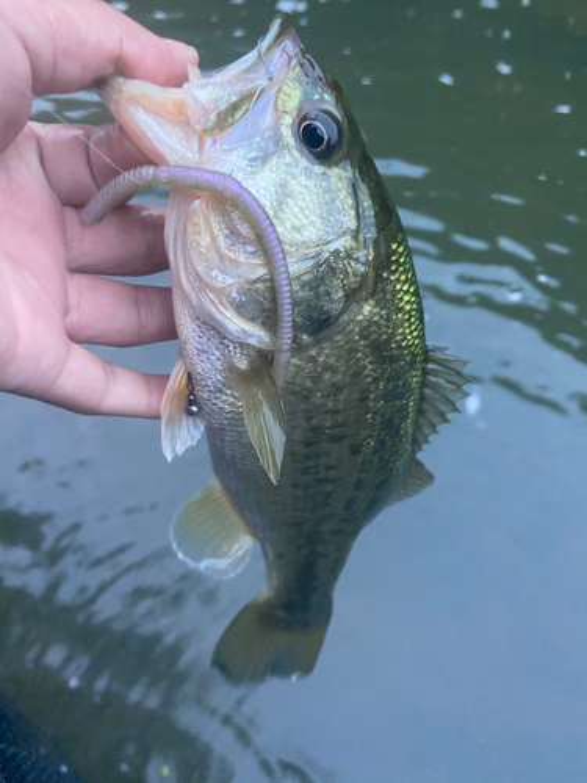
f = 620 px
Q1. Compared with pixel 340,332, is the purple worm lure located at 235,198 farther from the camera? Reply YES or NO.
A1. NO

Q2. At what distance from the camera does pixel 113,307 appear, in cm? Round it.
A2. About 23 cm.

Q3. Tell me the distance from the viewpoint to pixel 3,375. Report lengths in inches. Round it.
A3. Depth: 7 in.

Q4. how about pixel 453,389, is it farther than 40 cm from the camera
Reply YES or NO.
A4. NO

